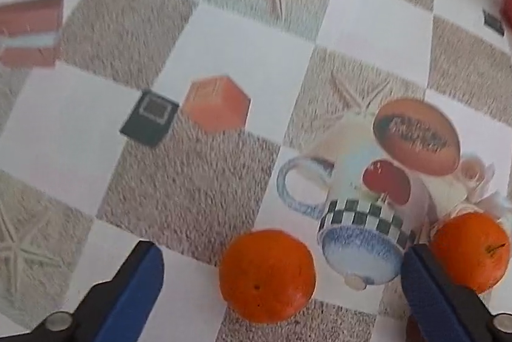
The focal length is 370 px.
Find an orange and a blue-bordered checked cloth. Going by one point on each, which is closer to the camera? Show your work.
Orange: at (267, 276), depth ≈ 12.3 cm
Blue-bordered checked cloth: at (176, 3), depth ≈ 18.5 cm
Depths: 12.3 < 18.5
Closer to the camera: orange
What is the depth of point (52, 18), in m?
0.170
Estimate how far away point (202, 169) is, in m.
0.159
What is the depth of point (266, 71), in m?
0.181
